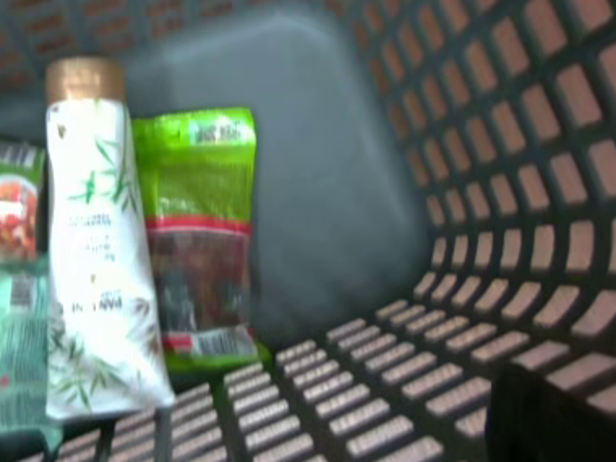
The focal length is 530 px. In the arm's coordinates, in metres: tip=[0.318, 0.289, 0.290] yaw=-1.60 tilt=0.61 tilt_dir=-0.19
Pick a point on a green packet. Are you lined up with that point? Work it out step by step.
Green packet: at (193, 146)
Spot straight below the gripper: (187, 314)
Error right in the picture ~ 0.003 m
Error up in the picture ~ 0.112 m
Picture right, in the arm's axes = (cos(yaw), sin(yaw)) = (cos(-1.60), sin(-1.60)) = (-0.029, -1.000)
Picture up, in the arm's axes = (-sin(yaw), cos(yaw)) = (1.000, -0.029)
Move = error right * picture right + error up * picture up = 0.003 * (-0.029, -1.000) + 0.112 * (1.000, -0.029) = (0.112, -0.006) m
Target = tip + move = (0.318, 0.289) + (0.112, -0.006) = (0.430, 0.283) m
Length of the move = sqrt(0.112**2 + (-0.006)**2) = 0.112 m
Lined up (within 0.02 m)? 0.112 >= 0.02, so no
